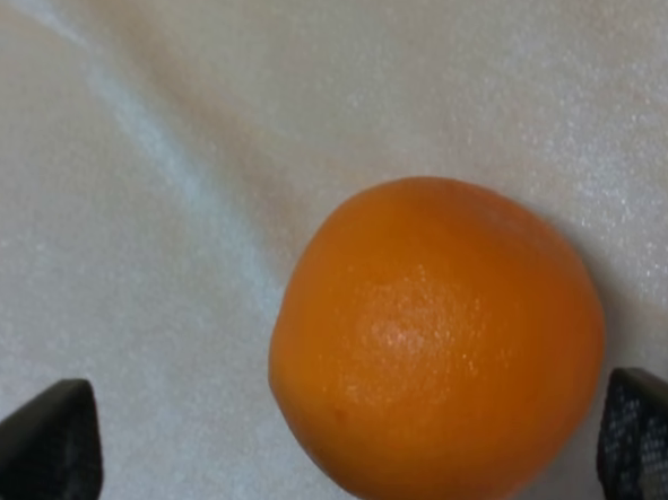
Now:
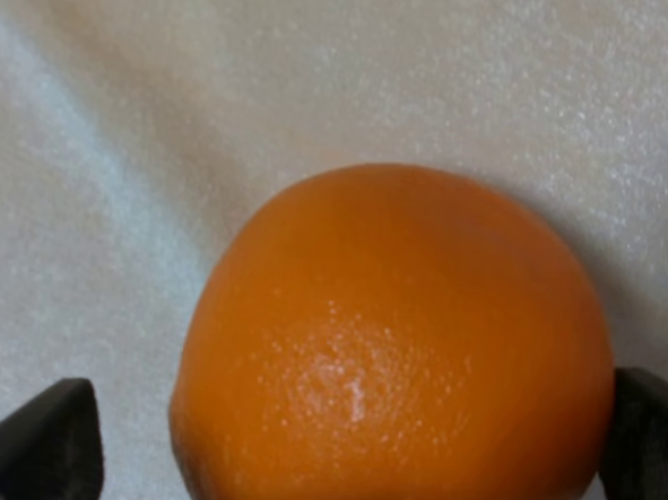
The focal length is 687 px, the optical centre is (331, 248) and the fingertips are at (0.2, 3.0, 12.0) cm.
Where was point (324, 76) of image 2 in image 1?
[354, 116]
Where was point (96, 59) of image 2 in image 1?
[184, 107]
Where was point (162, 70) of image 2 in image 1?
[231, 114]
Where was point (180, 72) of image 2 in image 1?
[244, 116]
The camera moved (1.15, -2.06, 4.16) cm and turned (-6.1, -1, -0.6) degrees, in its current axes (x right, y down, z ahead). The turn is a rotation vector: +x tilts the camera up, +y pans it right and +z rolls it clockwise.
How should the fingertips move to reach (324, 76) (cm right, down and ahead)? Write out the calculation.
In image 1: (354, 116)
Lens distortion: small
Corrected for the turn = (354, 116) rotated by (6.1, 1, 0.6) degrees = (369, 38)
Shift in x = 369 - 324 = 45 px
Pixels from centre = 369 - 331 = 38 px
Depth = (focal length × move right - pixels from centre × move ahead) / shift = (687 × 1.15 - 38 × 4.16) / 45 = (790.05 - 158.08) / 45 = 631.97 / 45 = 14.0 cm
Right of the camera = (x - centre x) × depth / focal length = (324 - 331) × 14.0 / 687 = -0.1 cm
Down from the camera = (y - centre y) × depth / focal length = (76 - 248) × 14.0 / 687 = -3.5 cm
Offset = (right, down, depth) - fingertips = (-0.1, -3.5, 14.0) - (0.2, 3.0, 12.0) = (-0.3, -6.5, 2.0) cm
Would the fingertips close on that exact spot? no
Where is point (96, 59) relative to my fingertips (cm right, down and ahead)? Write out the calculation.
In image 1: (184, 107)
Lens distortion: small
Corrected for the turn = (184, 107) rotated by (6.1, 1, 0.6) degrees = (194, 28)
Shift in x = 194 - 96 = 98 px
Pixels from centre = 194 - 331 = -137 px
Depth = (focal length × move right - pixels from centre × move ahead) / shift = (687 × 1.15 - (-137) × 4.16) / 98 = (790.05 - (-569.92)) / 98 = 1359.97 / 98 = 13.9 cm
Right of the camera = (x - centre x) × depth / focal length = (96 - 331) × 13.9 / 687 = -4.8 cm
Down from the camera = (y - centre y) × depth / focal length = (59 - 248) × 13.9 / 687 = -3.8 cm
Offset = (right, down, depth) - fingertips = (-4.8, -3.8, 13.9) - (0.2, 3.0, 12.0) = (-5.0, -6.8, 1.9) cm
Would the fingertips close on that exact spot? no
